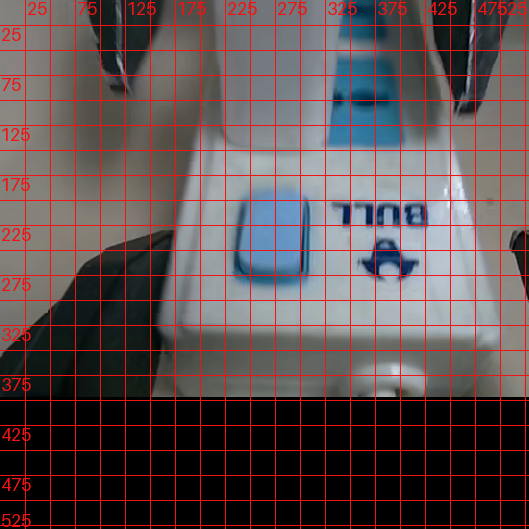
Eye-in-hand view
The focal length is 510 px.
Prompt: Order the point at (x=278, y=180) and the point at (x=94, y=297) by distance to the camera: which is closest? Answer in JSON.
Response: {"result": "point at (x=94, y=297)"}

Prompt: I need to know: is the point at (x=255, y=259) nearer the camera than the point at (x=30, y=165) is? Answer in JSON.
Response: {"result": true}

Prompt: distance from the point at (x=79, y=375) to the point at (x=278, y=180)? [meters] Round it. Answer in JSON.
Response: {"result_m": 0.05}

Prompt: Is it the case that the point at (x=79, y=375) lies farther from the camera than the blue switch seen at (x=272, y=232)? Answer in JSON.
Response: {"result": false}

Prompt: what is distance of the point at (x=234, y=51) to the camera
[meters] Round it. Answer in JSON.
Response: {"result_m": 0.09}

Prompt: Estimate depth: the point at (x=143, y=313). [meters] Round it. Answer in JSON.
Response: {"result_m": 0.09}

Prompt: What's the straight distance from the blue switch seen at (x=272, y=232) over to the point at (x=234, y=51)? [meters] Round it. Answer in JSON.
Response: {"result_m": 0.03}

